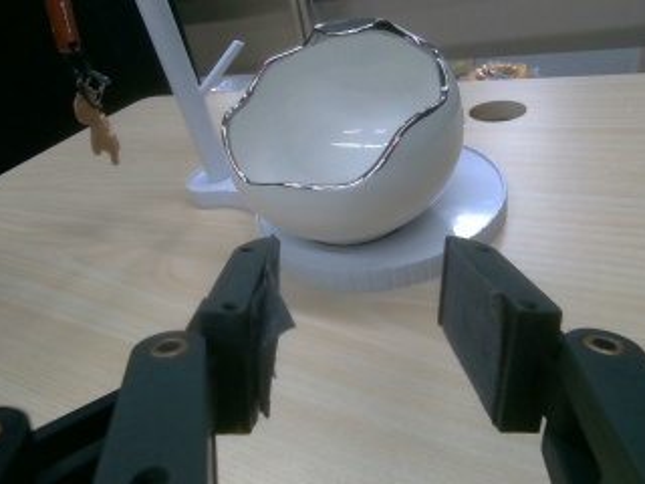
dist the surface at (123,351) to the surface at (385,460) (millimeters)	158
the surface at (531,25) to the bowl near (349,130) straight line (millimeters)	1448
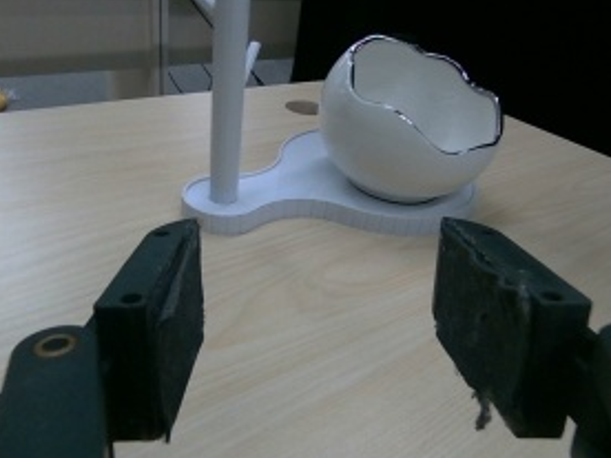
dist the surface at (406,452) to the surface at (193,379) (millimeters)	99
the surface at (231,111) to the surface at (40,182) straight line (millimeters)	163
